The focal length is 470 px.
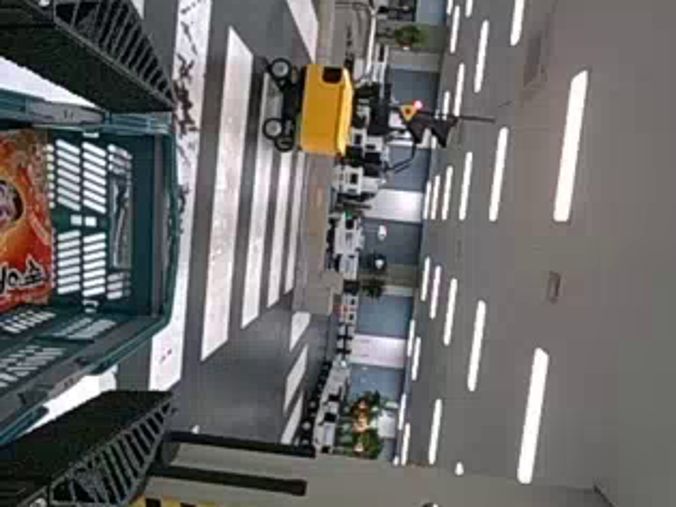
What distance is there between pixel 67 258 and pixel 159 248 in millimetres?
97

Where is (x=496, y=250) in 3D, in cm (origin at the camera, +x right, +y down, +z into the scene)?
(207.0, -4.2, 599.7)

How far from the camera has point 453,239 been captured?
9139mm

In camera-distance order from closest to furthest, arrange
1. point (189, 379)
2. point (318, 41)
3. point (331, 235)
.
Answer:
point (189, 379), point (318, 41), point (331, 235)

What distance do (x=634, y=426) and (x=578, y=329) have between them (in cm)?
95.7

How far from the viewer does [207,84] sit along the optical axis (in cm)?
277.8

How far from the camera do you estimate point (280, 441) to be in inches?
272.20

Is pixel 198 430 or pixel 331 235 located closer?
pixel 198 430

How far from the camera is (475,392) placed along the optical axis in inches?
244.92

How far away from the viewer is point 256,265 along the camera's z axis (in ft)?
14.461

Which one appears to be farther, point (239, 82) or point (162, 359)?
point (239, 82)

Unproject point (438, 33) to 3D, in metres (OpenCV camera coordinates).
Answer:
(2.925, -6.378, 13.306)

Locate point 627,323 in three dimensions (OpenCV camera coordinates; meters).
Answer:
(1.781, 0.430, 2.791)

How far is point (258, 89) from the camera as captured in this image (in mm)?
3843

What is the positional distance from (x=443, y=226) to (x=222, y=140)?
27.042 ft

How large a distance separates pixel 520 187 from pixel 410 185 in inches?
349.23

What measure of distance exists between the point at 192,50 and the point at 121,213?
2.388 m

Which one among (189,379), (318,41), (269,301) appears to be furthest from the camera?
(318,41)

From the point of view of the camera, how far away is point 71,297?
476 millimetres

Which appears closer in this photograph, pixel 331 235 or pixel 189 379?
pixel 189 379

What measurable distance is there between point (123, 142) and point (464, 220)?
8341 millimetres

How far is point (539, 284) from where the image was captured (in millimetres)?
4355

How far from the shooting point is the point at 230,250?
11.772ft
